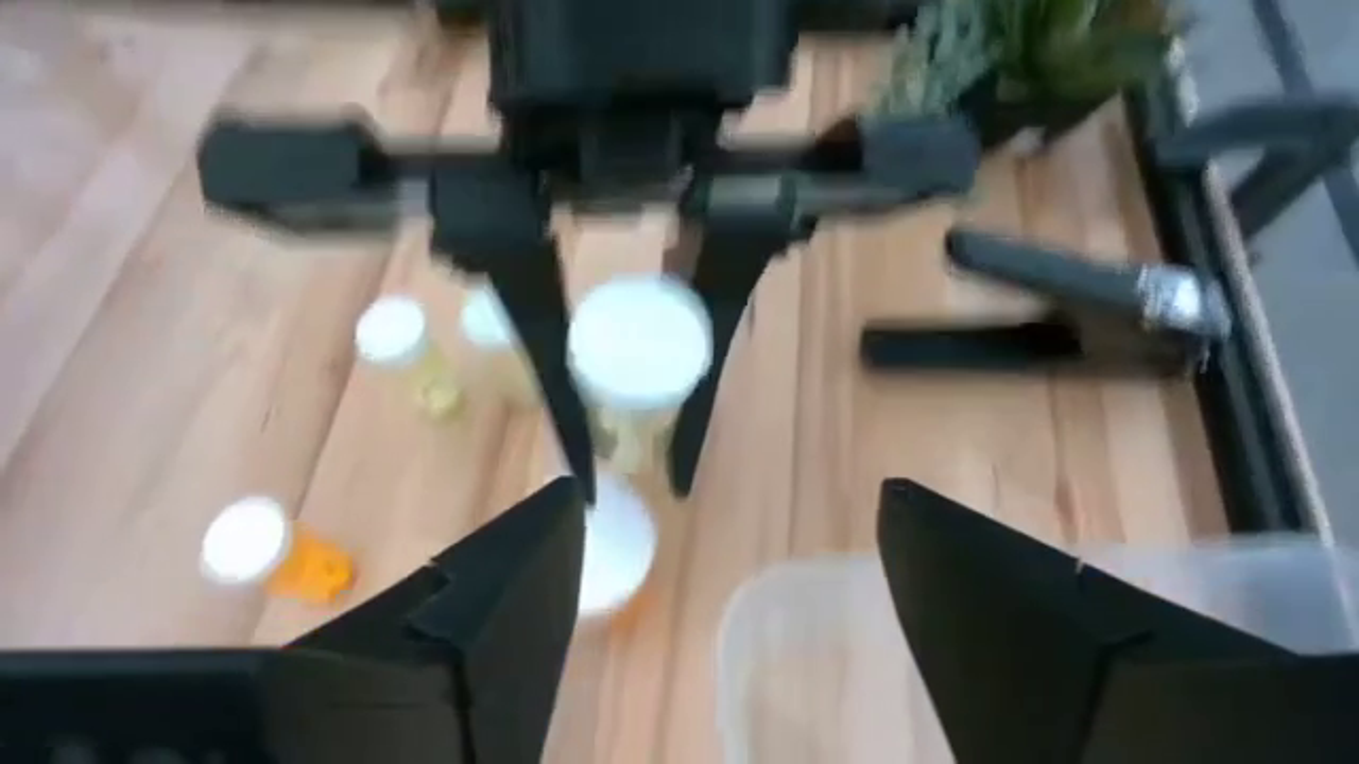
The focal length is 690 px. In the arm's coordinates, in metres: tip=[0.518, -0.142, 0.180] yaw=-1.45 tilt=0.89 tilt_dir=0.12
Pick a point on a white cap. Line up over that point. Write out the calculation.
White cap: at (640, 338)
Where the gripper would land: (705, 667)
Offset right in the picture ≈ -0.017 m
Offset up in the picture ≈ 0.033 m
Picture right, in the arm's axes = (cos(yaw), sin(yaw)) = (cos(-1.45), sin(-1.45)) = (0.121, -0.993)
Picture up, in the arm's axes = (-sin(yaw), cos(yaw)) = (0.993, 0.121)
Move = offset right · picture right + offset up · picture up = -0.017 · (0.121, -0.993) + 0.033 · (0.993, 0.121) = (0.031, 0.021) m
Target = tip + move = (0.518, -0.142) + (0.031, 0.021) = (0.549, -0.121) m
Distance to move = √(0.031² + 0.021²) = 0.037 m
Lined up before the move (within 0.02 m)? 0.037 ≥ 0.02, so no
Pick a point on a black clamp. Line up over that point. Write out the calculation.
Black clamp: at (1134, 321)
Where the gripper would land: (705, 667)
Offset right in the picture ≈ 0.167 m
Offset up in the picture ≈ 0.116 m
Picture right, in the arm's axes = (cos(yaw), sin(yaw)) = (cos(-1.45), sin(-1.45)) = (0.121, -0.993)
Picture up, in the arm's axes = (-sin(yaw), cos(yaw)) = (0.993, 0.121)
Move = offset right · picture right + offset up · picture up = 0.167 · (0.121, -0.993) + 0.116 · (0.993, 0.121) = (0.135, -0.152) m
Target = tip + move = (0.518, -0.142) + (0.135, -0.152) = (0.653, -0.294) m
Distance to move = √(0.135² + (-0.152)²) = 0.203 m
Lined up before the move (within 0.02 m)? 0.203 ≥ 0.02, so no
